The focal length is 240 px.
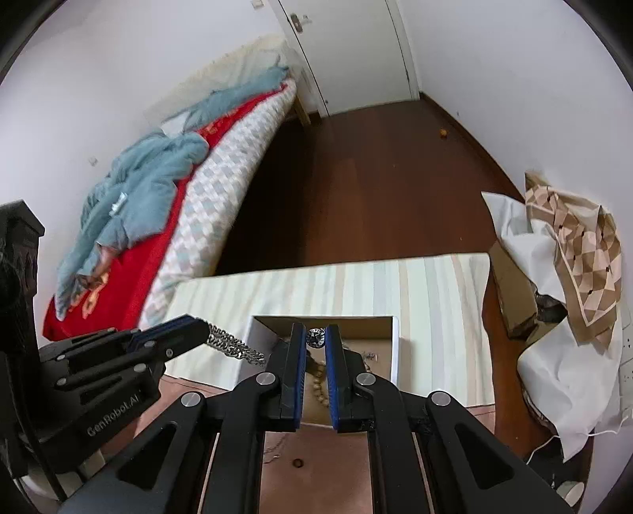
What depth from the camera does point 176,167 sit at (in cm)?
69.2

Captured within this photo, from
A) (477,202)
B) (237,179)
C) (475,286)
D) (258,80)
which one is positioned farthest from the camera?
(258,80)

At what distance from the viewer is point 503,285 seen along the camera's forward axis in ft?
1.855

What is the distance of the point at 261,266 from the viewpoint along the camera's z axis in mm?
1089

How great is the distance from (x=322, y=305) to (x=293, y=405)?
11.52 inches

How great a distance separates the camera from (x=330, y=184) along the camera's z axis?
4.169 feet

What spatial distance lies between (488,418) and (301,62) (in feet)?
7.418

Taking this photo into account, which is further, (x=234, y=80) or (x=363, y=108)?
(x=363, y=108)

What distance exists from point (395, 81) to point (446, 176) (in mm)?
1265

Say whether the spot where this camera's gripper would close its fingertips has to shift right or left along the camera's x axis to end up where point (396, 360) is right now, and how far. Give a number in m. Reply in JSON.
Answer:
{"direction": "right", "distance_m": 0.077}

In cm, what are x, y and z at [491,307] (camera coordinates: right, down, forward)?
(58.1, 12.7, 63.9)

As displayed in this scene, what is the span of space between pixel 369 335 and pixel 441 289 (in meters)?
0.122

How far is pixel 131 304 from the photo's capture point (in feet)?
1.454

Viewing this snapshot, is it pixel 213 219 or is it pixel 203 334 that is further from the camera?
pixel 213 219

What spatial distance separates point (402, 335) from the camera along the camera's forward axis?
29.4 centimetres

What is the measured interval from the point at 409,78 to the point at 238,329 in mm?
2277

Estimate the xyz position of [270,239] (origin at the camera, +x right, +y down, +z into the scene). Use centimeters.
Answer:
(-21.7, -14.3, 117.1)

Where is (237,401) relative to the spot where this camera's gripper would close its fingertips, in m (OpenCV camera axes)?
(-0.024, 0.004, -0.066)

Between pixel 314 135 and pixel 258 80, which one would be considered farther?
pixel 314 135

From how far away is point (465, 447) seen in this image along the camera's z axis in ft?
0.146

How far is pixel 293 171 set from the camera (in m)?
1.479

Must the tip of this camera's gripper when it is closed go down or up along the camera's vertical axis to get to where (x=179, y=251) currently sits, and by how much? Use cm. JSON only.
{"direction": "up", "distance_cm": 8.1}

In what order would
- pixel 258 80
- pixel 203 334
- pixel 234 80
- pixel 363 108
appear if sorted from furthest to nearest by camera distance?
pixel 363 108, pixel 234 80, pixel 258 80, pixel 203 334

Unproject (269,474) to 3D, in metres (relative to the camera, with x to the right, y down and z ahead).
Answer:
(-0.060, 0.274, 0.234)

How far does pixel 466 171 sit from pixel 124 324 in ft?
4.869

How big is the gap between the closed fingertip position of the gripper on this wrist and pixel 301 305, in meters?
0.243

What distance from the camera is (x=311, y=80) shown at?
1620 mm
